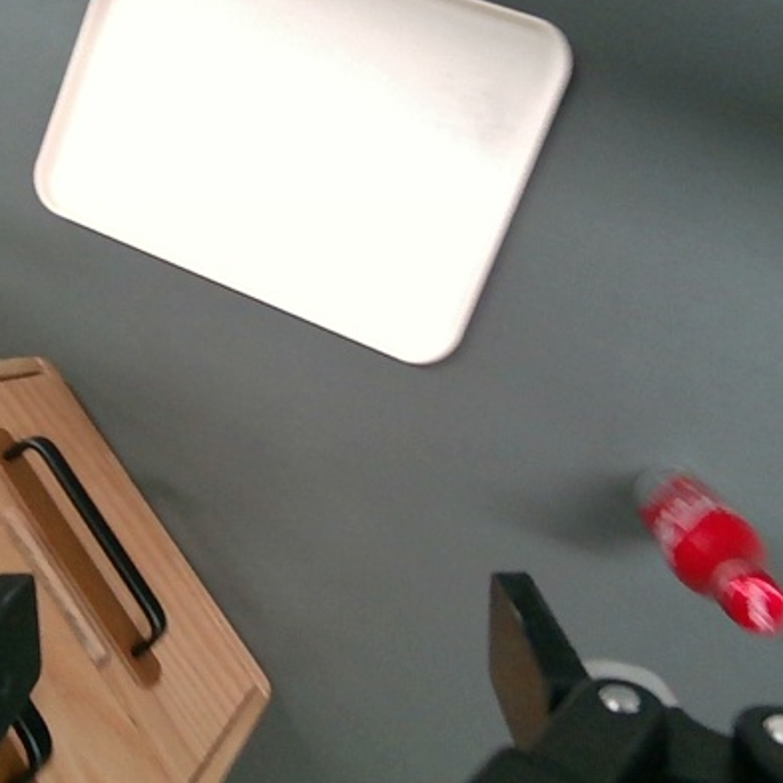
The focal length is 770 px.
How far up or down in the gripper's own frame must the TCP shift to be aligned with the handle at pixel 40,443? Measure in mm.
down 78 millimetres
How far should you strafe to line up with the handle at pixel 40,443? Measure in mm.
left 175 millimetres
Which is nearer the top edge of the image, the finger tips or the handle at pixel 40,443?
the handle at pixel 40,443
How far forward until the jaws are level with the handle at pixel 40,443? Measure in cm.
37 centimetres
